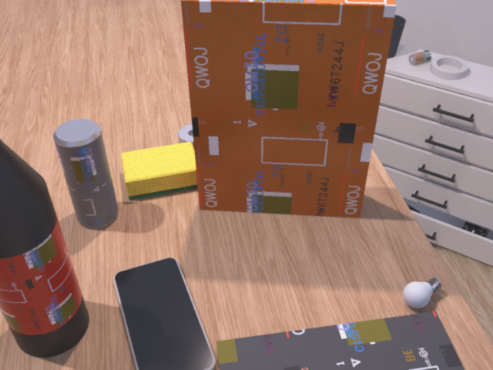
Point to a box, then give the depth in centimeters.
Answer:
(285, 101), 60.6 centimeters

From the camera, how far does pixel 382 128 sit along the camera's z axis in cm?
183.0

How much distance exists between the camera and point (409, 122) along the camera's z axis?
69.43 inches

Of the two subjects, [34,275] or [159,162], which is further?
[159,162]

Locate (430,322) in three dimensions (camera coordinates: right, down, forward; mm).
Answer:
(191, 142, 578)

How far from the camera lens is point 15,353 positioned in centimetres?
56.9

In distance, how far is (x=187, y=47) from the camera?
1.881 ft

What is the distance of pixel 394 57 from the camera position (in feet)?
5.795

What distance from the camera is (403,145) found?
5.988 ft

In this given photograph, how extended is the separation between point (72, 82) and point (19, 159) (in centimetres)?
54.6

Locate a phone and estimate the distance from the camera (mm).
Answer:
(162,318), 589 mm

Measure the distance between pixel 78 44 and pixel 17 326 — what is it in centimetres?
68.5

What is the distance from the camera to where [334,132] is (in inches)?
24.70

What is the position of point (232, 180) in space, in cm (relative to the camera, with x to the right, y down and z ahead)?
(-1.7, -0.5, 68.7)

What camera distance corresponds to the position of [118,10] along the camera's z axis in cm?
119.0

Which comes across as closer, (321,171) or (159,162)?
(321,171)

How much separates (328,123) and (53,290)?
13.08 inches

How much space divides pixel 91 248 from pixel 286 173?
0.252 metres

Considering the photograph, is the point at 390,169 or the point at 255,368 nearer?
the point at 255,368
